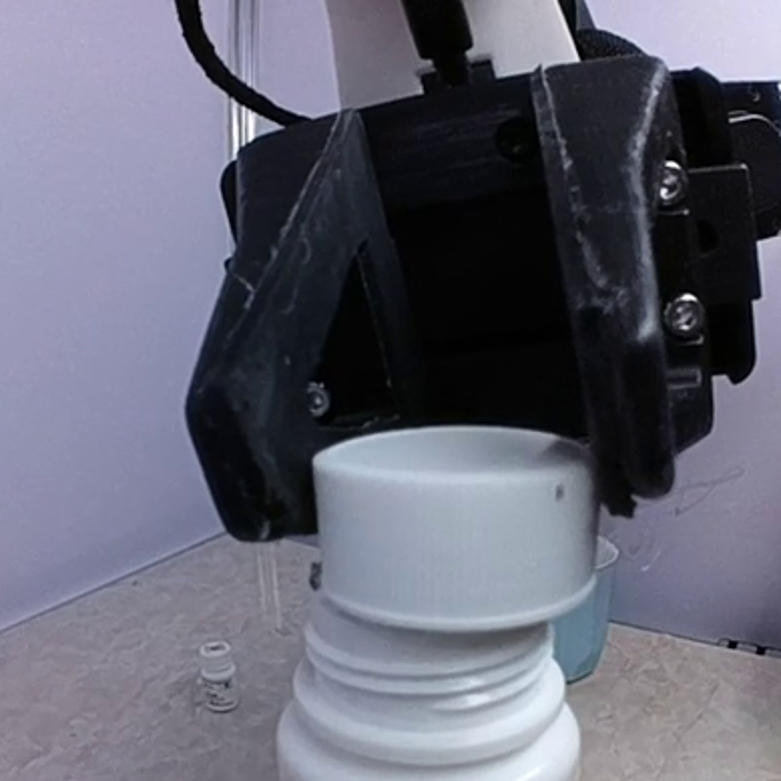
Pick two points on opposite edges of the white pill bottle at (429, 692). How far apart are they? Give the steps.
Real size ≈ 2.7 cm
Opposite edges: (294, 683), (564, 702)
Size in pixels = sqrt((564 - 294)^2 + (702 - 683)^2) = 271 px
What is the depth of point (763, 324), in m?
0.60
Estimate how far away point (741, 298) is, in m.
0.12
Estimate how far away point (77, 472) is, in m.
0.73
